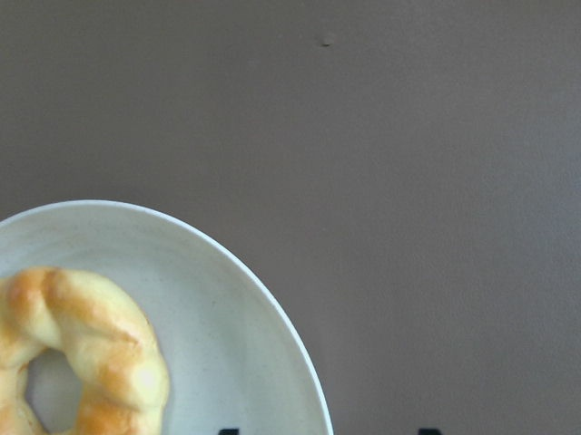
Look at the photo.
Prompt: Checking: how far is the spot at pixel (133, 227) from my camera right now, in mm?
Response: 179

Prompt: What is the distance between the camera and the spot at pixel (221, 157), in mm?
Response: 191

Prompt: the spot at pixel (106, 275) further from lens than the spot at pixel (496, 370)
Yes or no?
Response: Yes.

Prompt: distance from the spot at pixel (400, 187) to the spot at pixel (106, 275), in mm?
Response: 135

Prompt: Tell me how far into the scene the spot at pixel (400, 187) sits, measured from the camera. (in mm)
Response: 176

